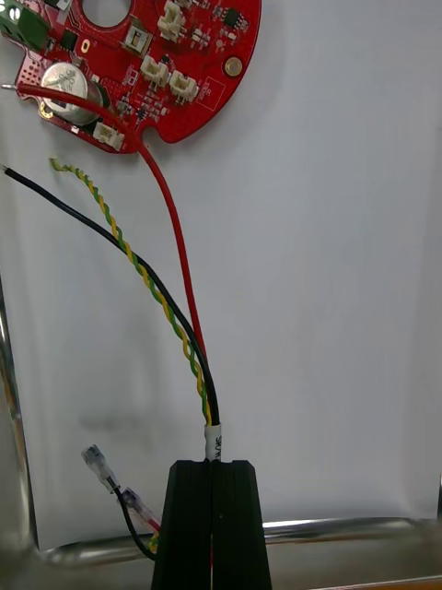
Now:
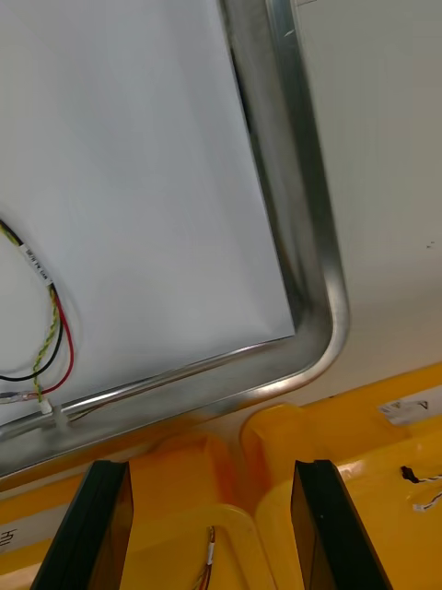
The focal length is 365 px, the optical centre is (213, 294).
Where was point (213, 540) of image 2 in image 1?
out of view
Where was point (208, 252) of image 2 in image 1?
[379, 413]
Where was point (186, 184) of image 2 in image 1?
[386, 344]
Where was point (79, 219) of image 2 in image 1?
[268, 351]
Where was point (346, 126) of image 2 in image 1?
out of view
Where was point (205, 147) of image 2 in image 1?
[418, 314]
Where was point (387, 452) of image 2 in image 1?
out of view
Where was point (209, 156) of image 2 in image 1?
[419, 323]
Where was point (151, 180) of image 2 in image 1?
[355, 331]
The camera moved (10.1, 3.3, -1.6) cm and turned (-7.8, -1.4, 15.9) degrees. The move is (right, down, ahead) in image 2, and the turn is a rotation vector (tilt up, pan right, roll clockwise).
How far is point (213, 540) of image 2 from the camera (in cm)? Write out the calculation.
In image 1: out of view, so can't triangulate
Estimated depth ~ 27.9 cm
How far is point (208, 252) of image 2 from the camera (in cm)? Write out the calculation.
In image 1: (379, 413)
Lens distortion: small
With the camera's turn undone = (379, 413) rotated by (7.8, 1.4, -15.9) degrees = (405, 312)
Parallax in x = 405 - 208 = 197 px
Pixels from centre = 405 - 213 = 192 px
Depth = (focal length * move right - pixels from centre * move ahead) / parallax = (365 * 10.1 - 192 * (-1.6)) / 197 = (3686.5 - (-307.2)) / 197 = 3993.7 / 197 = 20.3 cm
